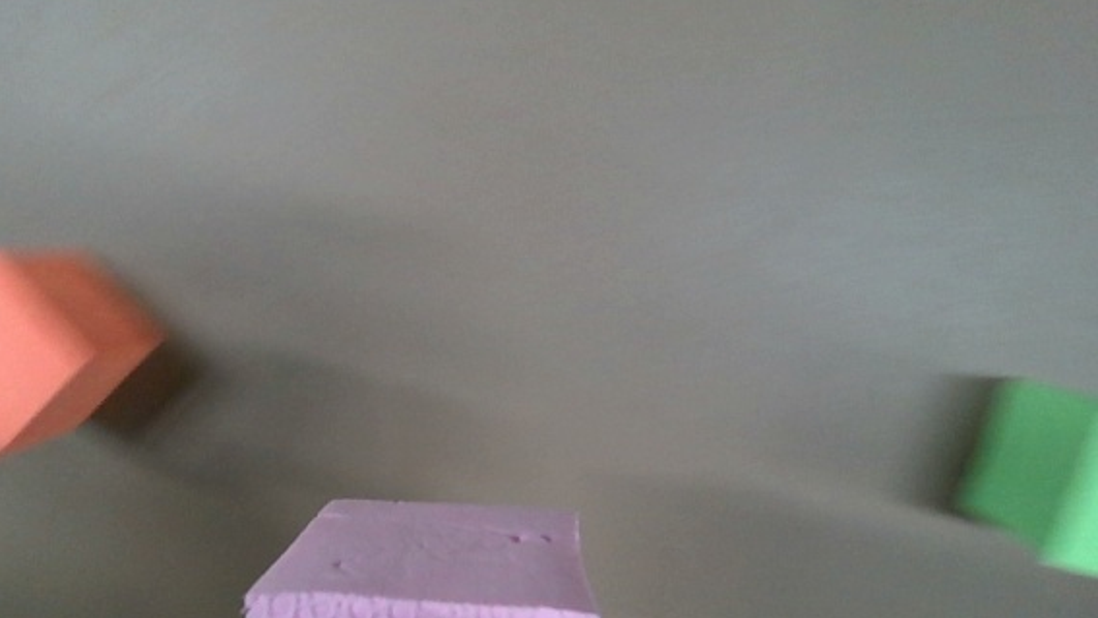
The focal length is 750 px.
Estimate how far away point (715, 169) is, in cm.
32.0
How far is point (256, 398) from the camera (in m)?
0.358
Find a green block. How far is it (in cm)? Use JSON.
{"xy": [1031, 481], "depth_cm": 29.7}
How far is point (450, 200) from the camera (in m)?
0.334
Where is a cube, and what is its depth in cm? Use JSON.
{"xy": [33, 339], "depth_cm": 29.7}
